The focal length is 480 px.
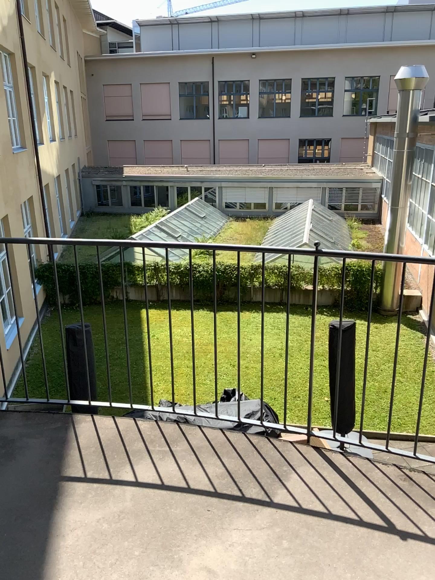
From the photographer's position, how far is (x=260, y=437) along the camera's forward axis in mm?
2502

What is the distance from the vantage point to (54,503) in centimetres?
211

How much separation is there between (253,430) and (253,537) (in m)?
0.66

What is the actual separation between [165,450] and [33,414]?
0.85m

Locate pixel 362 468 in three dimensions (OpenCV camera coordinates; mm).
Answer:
(685, 870, 2266)

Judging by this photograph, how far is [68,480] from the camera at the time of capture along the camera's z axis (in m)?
2.23

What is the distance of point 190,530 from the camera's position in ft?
6.43

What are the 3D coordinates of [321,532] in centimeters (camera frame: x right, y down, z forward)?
(42, 100, 194)

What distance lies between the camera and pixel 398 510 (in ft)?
6.63

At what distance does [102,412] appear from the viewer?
8.98ft

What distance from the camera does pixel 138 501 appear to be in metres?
2.12

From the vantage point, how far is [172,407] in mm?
2764

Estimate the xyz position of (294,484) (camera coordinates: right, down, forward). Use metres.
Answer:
(0.35, 0.91, 2.18)

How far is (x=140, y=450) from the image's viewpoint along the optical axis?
2.43 meters
